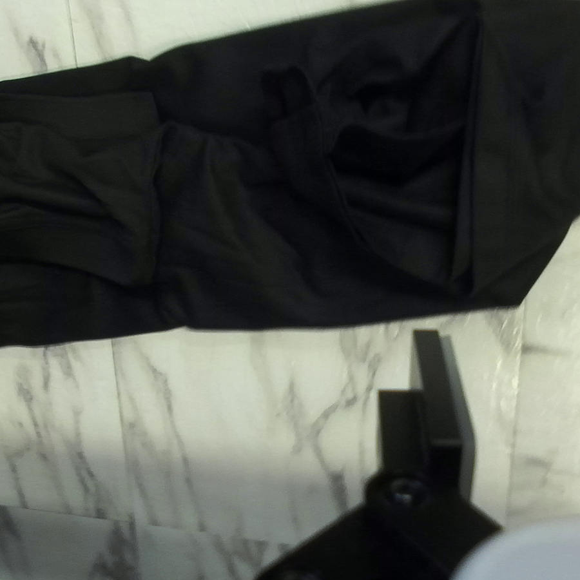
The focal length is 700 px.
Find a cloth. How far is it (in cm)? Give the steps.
Location: (335, 170)
Edge pixels: (215, 39), (250, 328)
Span in pixels = √((250 - 215)² + (328 - 39)²) = 291 px
Actual span ≈ 18.8 cm
Distance = focal length × actual span / span in pixels = 700 × 18.8 / 291 = 45.2 cm
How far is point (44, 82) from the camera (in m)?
0.473
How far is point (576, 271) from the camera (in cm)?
44.6
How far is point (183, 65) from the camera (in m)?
0.441
